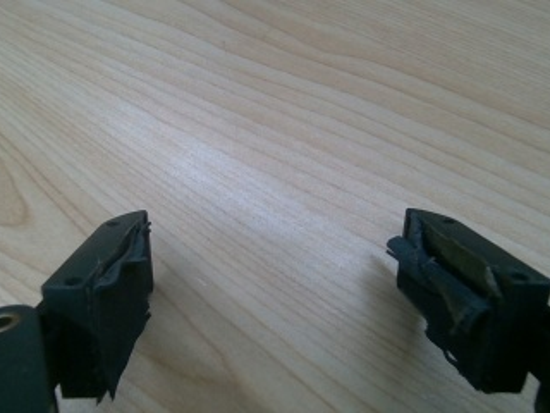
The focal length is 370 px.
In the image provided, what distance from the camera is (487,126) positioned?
0.145 metres

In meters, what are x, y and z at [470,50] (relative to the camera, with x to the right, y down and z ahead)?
(0.083, -0.066, 0.165)

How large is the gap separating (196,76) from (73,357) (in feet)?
0.383

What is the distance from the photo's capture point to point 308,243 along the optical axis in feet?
0.377

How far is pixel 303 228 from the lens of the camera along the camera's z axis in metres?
0.118

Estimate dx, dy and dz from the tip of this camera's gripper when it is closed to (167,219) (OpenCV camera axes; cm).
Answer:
(-3.3, -0.2, 0.2)

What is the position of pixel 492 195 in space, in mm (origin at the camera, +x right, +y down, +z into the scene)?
(72, -4, 129)

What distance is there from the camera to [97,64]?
0.147 m

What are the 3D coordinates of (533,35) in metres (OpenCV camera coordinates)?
(0.113, -0.075, 0.173)

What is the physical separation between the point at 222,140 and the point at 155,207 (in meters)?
0.034

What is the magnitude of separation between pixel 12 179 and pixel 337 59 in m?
0.131

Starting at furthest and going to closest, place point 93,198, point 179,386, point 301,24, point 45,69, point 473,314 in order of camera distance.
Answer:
point 301,24 → point 45,69 → point 93,198 → point 179,386 → point 473,314

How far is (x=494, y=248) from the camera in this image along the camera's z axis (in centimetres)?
7.3

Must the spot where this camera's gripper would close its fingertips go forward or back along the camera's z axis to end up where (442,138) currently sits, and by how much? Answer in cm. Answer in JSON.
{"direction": "forward", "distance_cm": 2.8}

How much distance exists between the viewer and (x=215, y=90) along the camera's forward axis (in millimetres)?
144

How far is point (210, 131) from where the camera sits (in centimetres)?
13.4

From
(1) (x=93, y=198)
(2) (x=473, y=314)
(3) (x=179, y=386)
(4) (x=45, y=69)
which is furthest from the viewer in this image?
(4) (x=45, y=69)

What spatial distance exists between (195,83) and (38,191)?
7.0 centimetres

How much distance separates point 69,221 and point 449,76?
15.3cm

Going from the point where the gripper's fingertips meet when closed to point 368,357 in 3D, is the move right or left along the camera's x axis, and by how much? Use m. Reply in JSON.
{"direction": "right", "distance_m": 0.025}

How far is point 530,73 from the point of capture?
0.161 metres

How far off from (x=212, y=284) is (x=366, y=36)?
0.418 feet

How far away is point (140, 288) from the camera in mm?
78

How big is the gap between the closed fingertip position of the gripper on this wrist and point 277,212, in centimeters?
0.8

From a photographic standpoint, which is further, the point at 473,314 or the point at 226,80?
the point at 226,80

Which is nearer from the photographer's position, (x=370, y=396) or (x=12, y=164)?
(x=370, y=396)

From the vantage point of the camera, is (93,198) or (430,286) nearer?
(430,286)
